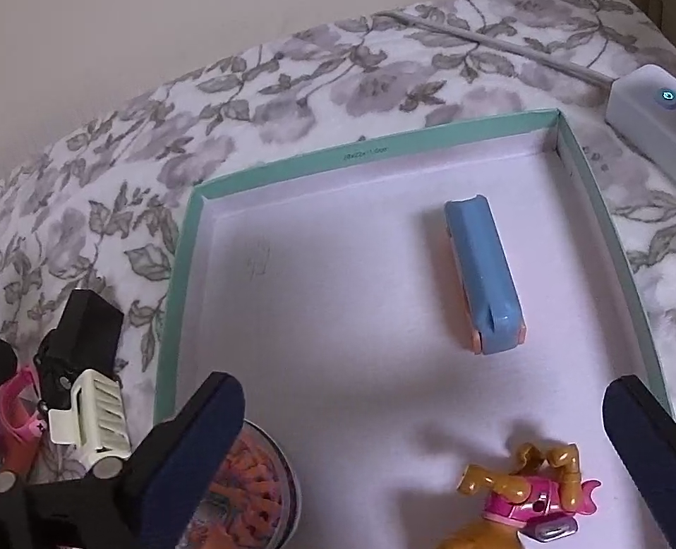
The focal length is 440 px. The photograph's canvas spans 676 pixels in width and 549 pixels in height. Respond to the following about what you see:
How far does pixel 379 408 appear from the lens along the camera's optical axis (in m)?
0.193

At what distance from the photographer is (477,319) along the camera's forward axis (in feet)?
0.524

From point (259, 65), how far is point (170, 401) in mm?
305

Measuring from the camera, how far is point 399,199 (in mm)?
243

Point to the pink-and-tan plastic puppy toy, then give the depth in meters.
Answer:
(501, 532), 0.129 meters

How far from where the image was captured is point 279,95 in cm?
33.3

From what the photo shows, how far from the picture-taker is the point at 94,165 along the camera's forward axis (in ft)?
1.294

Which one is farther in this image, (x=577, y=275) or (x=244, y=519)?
(x=577, y=275)

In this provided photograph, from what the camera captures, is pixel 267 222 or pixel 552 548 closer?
pixel 552 548

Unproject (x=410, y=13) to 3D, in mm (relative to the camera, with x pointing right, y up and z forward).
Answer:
(57, 237, 340)

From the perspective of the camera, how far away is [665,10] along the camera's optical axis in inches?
11.95

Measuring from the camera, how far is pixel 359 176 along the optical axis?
0.834ft

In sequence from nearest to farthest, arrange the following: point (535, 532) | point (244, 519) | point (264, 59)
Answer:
point (535, 532)
point (244, 519)
point (264, 59)

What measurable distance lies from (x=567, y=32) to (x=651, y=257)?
8.45 inches

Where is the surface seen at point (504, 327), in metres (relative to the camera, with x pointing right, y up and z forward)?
(0.061, -0.021, 0.153)

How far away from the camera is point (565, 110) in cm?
23.8

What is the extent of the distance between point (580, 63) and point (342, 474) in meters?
0.310

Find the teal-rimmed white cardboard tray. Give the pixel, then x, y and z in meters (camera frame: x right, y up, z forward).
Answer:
(367,158), at (0.016, 0.067, 0.244)

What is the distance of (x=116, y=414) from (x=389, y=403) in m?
0.170
